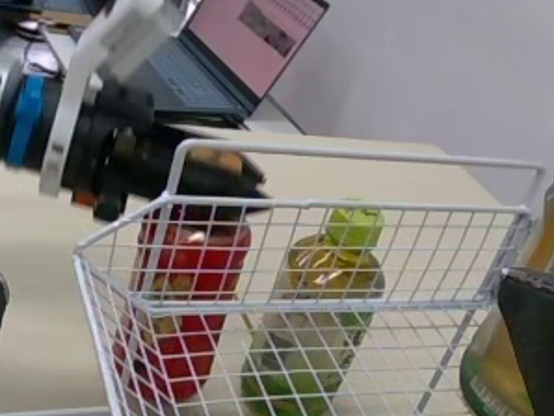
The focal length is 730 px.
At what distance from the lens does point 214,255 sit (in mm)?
351

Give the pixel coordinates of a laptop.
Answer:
(244, 19)

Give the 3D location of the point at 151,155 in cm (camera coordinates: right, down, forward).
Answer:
(-6.2, -2.6, 35.1)

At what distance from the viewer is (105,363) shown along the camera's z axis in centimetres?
20.9

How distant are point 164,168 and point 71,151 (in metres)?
0.05

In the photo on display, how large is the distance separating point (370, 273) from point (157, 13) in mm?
192

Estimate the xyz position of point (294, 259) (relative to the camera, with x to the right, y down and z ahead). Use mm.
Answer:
(9, 30, 419)

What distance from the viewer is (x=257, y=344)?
43.7 cm

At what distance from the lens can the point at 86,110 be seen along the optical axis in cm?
33.6

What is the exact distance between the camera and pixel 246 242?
1.164ft

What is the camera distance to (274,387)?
456mm

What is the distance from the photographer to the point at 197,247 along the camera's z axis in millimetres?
334

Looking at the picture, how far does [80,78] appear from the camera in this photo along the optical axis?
1.101 feet

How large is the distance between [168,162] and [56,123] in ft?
0.19
